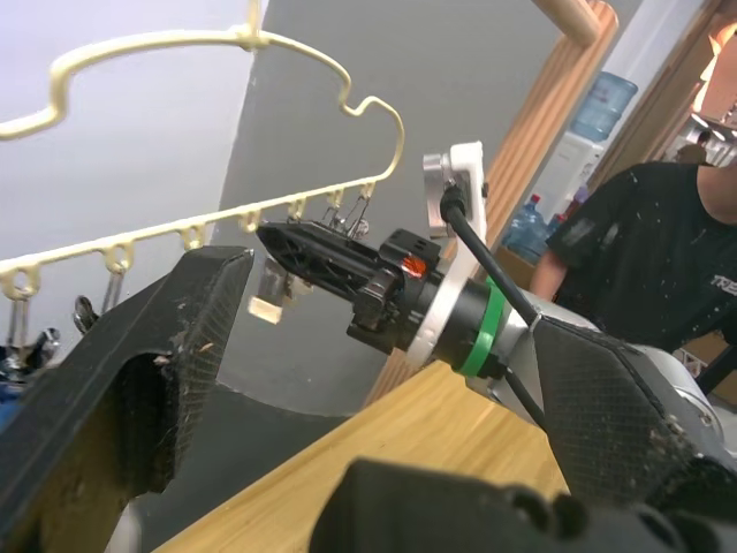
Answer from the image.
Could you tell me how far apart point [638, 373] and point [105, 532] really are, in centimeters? 9.0
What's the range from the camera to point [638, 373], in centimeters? 7.5
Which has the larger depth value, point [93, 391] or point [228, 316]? point [228, 316]
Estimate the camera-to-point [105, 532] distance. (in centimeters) 7.0
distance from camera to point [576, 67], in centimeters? 52.3
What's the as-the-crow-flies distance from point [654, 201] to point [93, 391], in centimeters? 106.0
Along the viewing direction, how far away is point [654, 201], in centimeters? 89.9
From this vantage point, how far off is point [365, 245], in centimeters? 25.0
